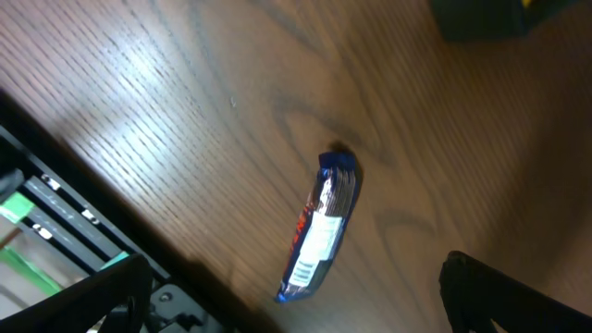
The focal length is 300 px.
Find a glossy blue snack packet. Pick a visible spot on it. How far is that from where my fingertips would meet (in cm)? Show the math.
Where the fingertips would meet: at (292, 275), depth ≈ 9.5 cm
Glossy blue snack packet: at (326, 214), depth ≈ 23.5 cm
Ahead = object depth − fingertip depth = 23.5 − 9.5 = 14.0 cm
Right of the fingertips ≈ 2.6 cm
Down from the fingertips ≈ 0.3 cm
Total distance = √(ahead² + right² + down²) = √(14.0² + 2.6² + 0.3²) = 14.2 cm
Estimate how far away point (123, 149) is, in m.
0.24
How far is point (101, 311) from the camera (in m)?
0.07
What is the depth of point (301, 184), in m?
0.26
